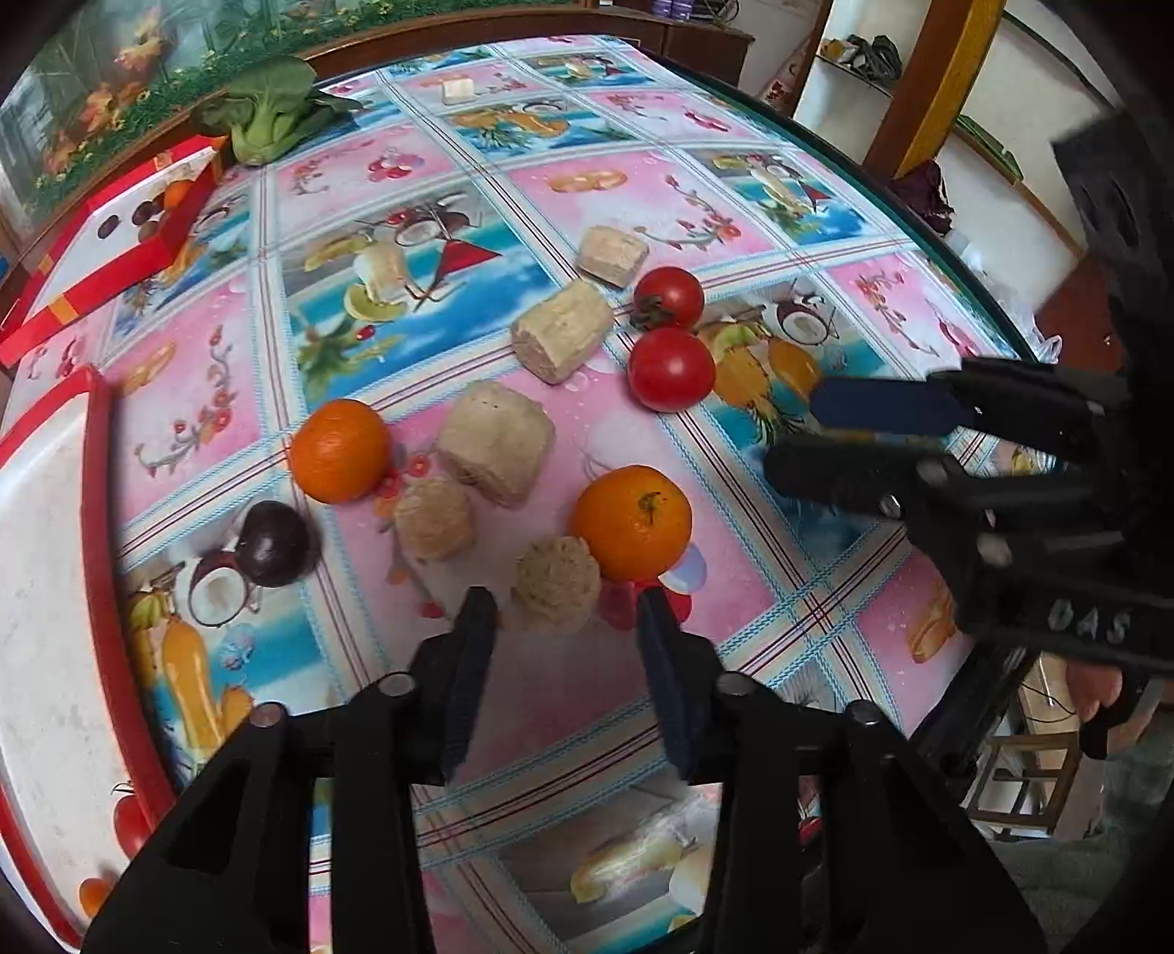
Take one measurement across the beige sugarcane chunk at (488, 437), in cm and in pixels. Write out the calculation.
Physical size ≈ 3.2 cm
Endpoints: (447, 416), (541, 465)
Apparent size = √((541 − 447)² + (465 − 416)²) = 106 px
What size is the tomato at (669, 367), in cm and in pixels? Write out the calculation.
Physical size ≈ 3.1 cm
Endpoints: (653, 329), (686, 408)
Apparent size = √((686 − 653)² + (408 − 329)²) = 86 px
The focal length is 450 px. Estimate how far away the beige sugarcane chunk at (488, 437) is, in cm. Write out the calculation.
Depth = focal length × physical size / apparent size = 450 × 3.2 / 106 = 13.6 cm
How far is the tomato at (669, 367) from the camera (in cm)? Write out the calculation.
Depth = focal length × physical size / apparent size = 450 × 3.1 / 86 = 16.2 cm
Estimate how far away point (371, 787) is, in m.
0.051
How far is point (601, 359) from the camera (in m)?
0.178
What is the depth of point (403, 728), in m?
0.069
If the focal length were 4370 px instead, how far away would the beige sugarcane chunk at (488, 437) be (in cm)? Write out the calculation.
Depth = focal length × physical size / apparent size = 4370 × 3.2 / 106 = 131.9 cm
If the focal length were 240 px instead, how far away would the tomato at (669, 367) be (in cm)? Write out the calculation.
Depth = focal length × physical size / apparent size = 240 × 3.1 / 86 = 8.7 cm
